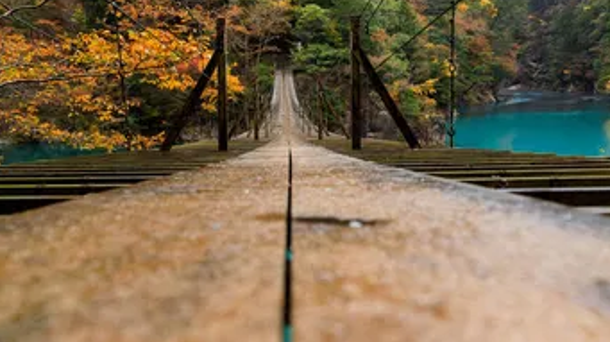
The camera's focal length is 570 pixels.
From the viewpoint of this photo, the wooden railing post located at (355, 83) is 4.8m away.
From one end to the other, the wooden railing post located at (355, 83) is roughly 1.1m.
